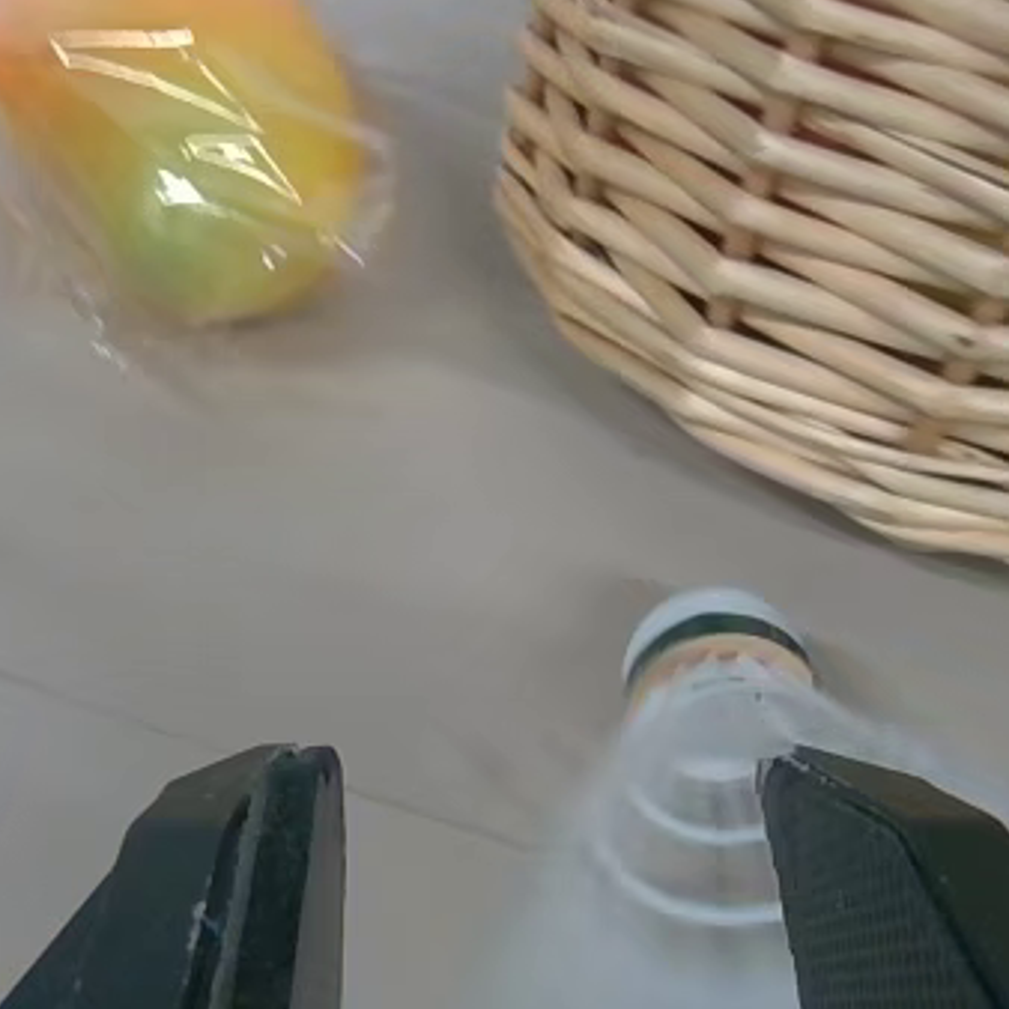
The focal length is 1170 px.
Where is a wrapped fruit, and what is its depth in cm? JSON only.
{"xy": [177, 120], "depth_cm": 20.5}
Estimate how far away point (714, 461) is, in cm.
21.4
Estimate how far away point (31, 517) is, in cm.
19.6
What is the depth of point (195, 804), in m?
0.080
